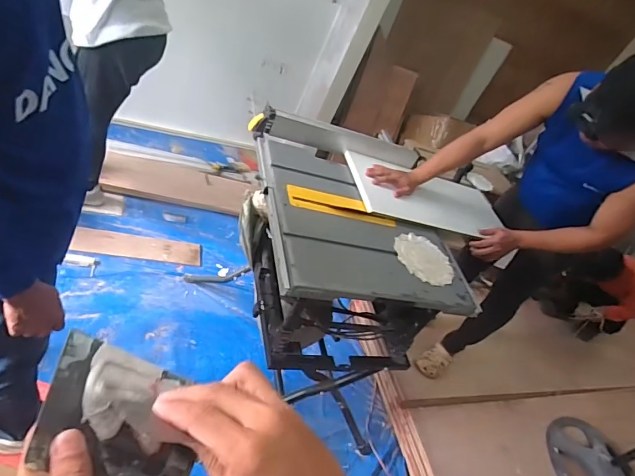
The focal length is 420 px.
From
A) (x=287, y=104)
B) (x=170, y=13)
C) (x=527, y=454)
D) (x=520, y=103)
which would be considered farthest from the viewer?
(x=287, y=104)

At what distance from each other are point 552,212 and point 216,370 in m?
1.36

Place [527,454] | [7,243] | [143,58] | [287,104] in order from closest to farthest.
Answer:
1. [7,243]
2. [143,58]
3. [527,454]
4. [287,104]

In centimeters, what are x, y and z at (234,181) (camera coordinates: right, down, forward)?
(-50.3, -34.2, 254.6)

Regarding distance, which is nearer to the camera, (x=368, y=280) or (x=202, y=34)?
(x=368, y=280)

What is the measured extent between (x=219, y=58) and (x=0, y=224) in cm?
219.9

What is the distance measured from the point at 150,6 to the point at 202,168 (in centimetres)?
112.1

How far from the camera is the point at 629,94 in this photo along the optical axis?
1.10 meters

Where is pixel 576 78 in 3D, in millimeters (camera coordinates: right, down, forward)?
(752, -463, 1226)

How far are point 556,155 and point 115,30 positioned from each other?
147.9cm

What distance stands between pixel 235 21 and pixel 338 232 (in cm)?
185.8

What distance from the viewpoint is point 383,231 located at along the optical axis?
1.26m

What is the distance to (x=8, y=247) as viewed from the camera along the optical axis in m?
0.70

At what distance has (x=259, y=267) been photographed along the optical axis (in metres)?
1.36

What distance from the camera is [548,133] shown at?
134.1cm

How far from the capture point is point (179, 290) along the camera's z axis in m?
1.89

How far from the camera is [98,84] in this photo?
1510mm

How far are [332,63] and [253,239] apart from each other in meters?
1.56

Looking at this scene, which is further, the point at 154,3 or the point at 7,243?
the point at 154,3

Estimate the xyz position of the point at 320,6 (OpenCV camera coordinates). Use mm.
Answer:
(17, -1320, 2405)

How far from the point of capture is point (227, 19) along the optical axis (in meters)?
2.44

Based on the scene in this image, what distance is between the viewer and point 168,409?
29.9cm

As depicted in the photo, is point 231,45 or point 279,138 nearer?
point 279,138
